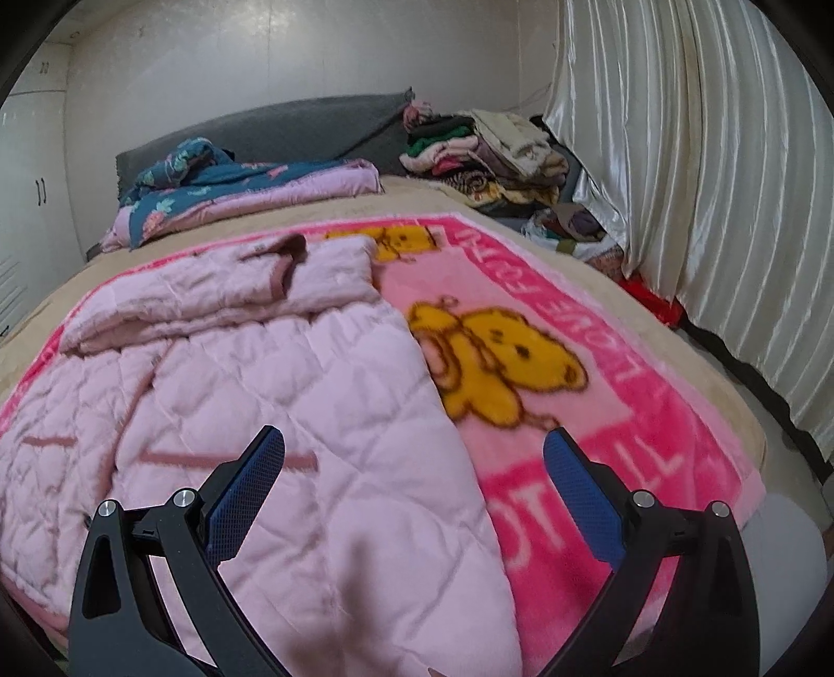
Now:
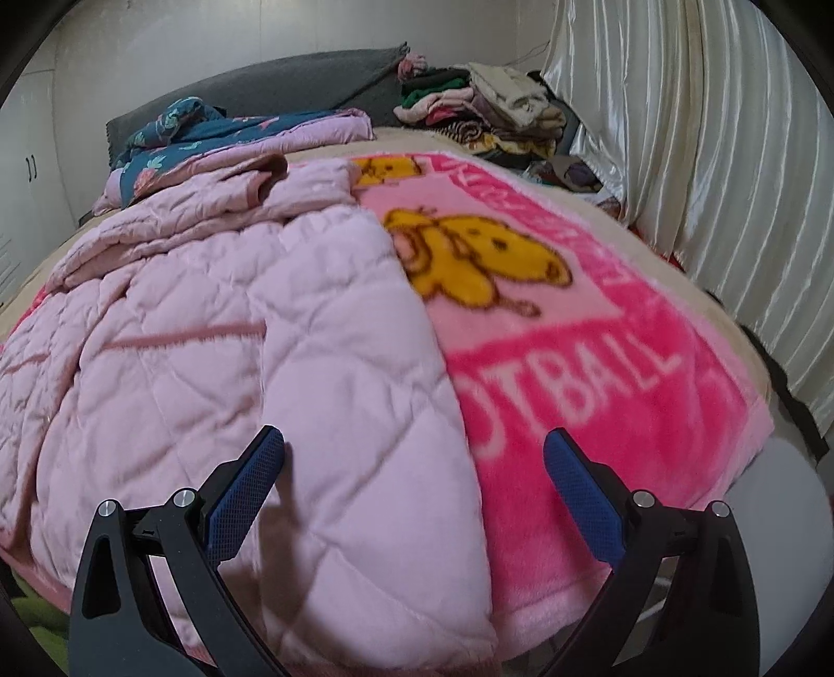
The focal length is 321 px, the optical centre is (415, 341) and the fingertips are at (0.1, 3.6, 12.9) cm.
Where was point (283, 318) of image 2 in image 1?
[333, 453]
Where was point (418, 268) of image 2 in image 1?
[450, 385]
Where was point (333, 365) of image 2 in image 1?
[389, 506]
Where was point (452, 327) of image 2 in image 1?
[484, 449]
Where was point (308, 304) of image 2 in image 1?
[357, 443]
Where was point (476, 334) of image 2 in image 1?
[505, 456]
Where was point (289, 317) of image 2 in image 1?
[340, 455]
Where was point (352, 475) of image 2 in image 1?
[420, 604]
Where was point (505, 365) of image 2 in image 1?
[531, 486]
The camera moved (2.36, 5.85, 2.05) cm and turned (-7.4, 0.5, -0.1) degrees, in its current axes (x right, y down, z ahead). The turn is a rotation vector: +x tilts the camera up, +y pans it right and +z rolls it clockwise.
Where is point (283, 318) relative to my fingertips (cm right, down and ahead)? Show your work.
Same point in image 1: (333, 453)
Lens distortion: too large to triangulate
Depth: about 17.2 cm
Right of the camera: about -7.6 cm
Down from the camera: about -1.3 cm
From the fingertips = (right, down, depth) - fingertips = (-7.6, -1.3, 17.2) - (0.1, 3.6, 12.9) = (-7.7, -4.9, 4.3) cm
Between the fingers? no
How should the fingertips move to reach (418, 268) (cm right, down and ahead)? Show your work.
Same point in image 1: (450, 385)
Lens distortion: small
With the camera's turn undone = (450, 385) rotated by (7.4, -0.5, 0.1) degrees = (447, 343)
Parallax in y = 343 - 268 = 75 px
Pixels from centre = 343 - 341 = 2 px
Depth = (focal length * move down - pixels from centre * move ahead) / parallax = (321 * 5.85 - 2 * 2.05) / 75 = (1877.85 - 4.1) / 75 = 1873.75 / 75 = 25.0 cm
Right of the camera = (x - centre x) * depth / focal length = (418 - 415) * 25.0 / 321 = 0.2 cm
Down from the camera = (y - centre y) * depth / focal length = (268 - 341) * 25.0 / 321 = -5.7 cm
From the fingertips = (right, down, depth) - fingertips = (0.2, -5.7, 25.0) - (0.1, 3.6, 12.9) = (0.1, -9.3, 12.1) cm
Between the fingers? no
